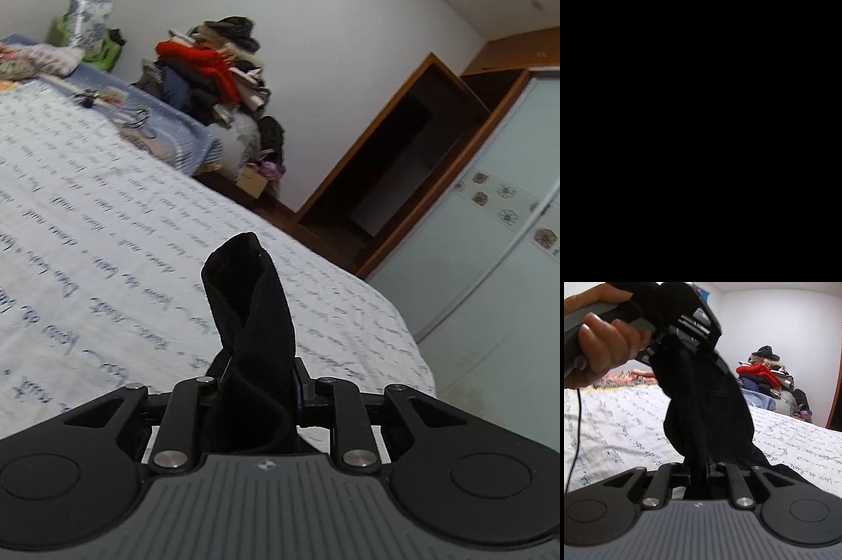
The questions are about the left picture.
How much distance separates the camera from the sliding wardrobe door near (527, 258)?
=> 88.8 cm
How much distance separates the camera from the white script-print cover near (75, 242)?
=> 36.2 cm
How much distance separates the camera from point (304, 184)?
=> 289.3 cm
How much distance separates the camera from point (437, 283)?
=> 131.7 cm
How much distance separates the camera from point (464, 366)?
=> 92.0 cm
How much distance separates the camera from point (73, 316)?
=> 28.8 cm
